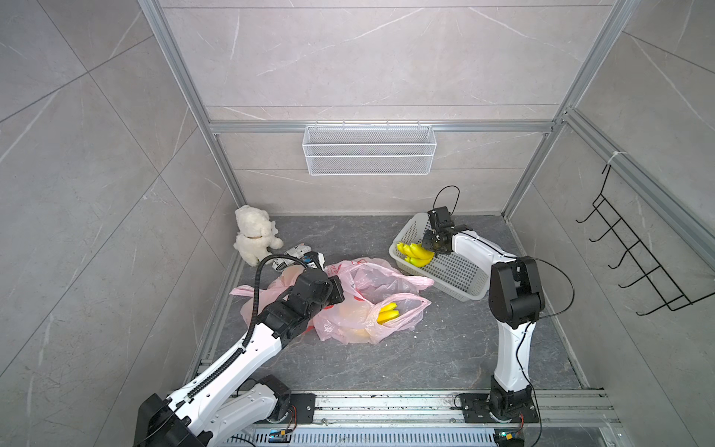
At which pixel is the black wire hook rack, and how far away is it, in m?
(646, 269), 0.659 m
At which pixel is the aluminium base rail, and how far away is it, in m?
(357, 418), 0.742 m
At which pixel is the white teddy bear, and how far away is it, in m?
(256, 239), 0.997 m
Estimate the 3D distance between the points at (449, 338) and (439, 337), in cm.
2.9
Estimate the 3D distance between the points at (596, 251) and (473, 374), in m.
0.521
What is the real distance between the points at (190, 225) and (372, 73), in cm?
74.7
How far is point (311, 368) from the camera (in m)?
0.822
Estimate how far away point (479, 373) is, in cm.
80.9
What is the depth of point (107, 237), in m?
0.596
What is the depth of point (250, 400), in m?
0.586
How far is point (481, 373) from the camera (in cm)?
81.0
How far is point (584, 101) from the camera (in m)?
0.849
